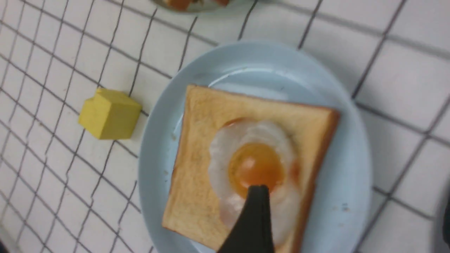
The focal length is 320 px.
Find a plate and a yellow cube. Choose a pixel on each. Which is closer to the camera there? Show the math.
Plate: at (261, 69), depth ≈ 23.3 cm
Yellow cube: at (110, 111), depth ≈ 28.0 cm
Depths: 23.3 < 28.0
Closer to the camera: plate
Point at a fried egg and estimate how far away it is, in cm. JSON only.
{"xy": [252, 150], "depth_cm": 21.5}
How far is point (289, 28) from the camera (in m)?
0.22
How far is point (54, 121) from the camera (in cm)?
37.4
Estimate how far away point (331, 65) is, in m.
0.21
